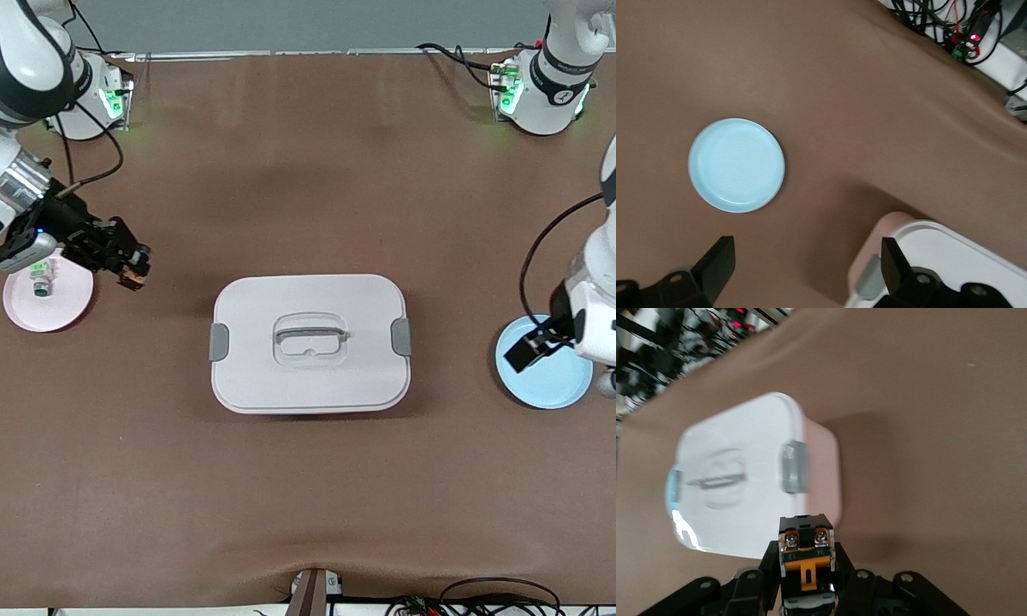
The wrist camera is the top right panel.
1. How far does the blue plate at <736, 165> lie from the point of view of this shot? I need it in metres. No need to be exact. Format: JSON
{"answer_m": 0.50}
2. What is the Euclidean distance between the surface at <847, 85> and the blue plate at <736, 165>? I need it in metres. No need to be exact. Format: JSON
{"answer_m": 0.27}
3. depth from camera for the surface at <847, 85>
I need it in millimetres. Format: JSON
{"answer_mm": 496}
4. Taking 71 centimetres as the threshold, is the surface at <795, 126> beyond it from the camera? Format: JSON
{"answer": false}
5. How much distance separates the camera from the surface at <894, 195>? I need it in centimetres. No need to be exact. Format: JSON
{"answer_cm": 52}
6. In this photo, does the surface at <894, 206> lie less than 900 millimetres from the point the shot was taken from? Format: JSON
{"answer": true}
